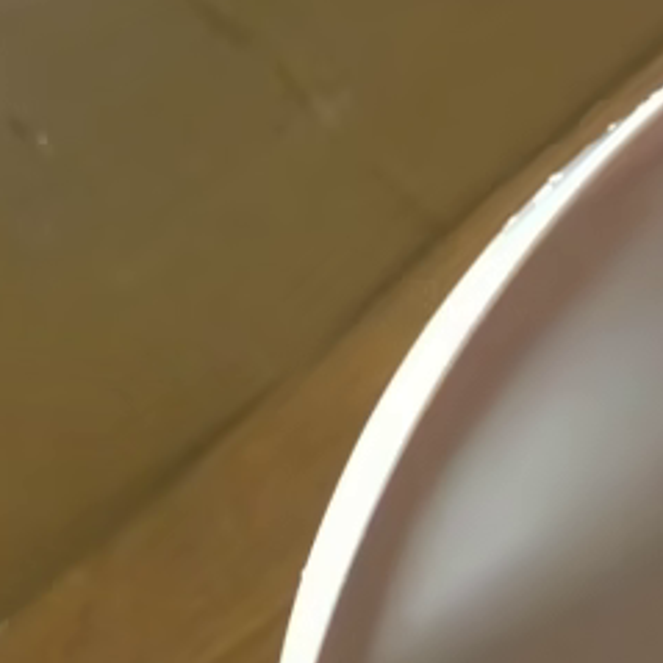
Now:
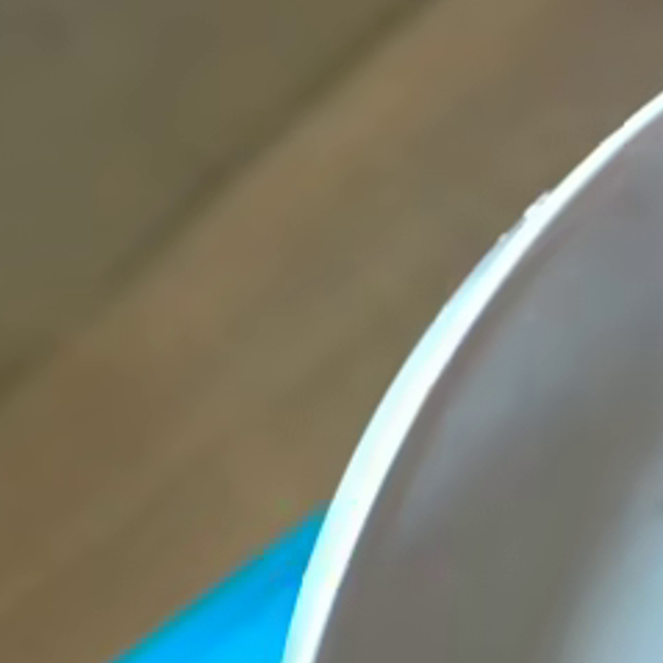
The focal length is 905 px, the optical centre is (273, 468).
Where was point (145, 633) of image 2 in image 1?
out of view
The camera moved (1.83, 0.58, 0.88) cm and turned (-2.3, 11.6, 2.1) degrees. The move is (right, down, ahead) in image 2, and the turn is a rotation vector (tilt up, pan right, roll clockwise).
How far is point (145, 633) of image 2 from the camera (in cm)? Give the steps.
Same point in image 1: out of view, so can't triangulate
Depth ≈ 44.4 cm
